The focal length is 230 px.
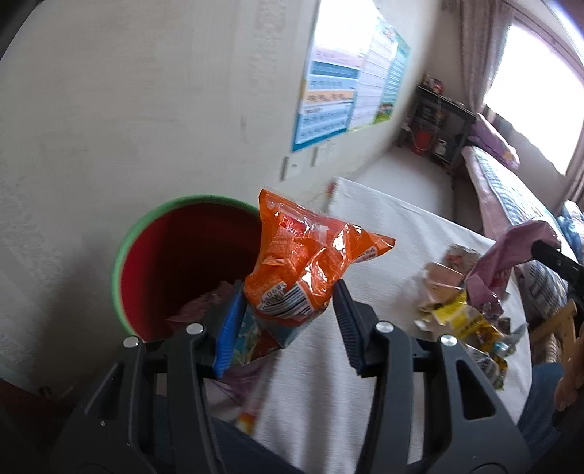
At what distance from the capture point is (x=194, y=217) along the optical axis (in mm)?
328

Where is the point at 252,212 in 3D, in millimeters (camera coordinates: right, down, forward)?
(-55, -25, 315)

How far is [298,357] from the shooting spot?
0.210 m

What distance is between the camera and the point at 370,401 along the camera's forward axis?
17.9 cm

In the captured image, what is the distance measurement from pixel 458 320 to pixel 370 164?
1527 millimetres

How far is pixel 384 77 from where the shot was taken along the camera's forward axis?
0.900 m

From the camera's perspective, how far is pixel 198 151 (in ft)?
1.257

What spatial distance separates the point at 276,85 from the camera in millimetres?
435

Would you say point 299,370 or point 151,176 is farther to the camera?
point 151,176

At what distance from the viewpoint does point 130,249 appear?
250 millimetres

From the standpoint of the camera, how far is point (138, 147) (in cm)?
27.5

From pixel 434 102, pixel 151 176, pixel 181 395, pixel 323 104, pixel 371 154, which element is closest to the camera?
pixel 181 395

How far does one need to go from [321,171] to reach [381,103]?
2.060 ft

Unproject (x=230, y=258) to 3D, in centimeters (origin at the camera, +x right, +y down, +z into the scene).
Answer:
(-11.0, 5.2, 39.3)

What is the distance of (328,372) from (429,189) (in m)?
1.761

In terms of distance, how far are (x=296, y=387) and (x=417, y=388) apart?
152mm
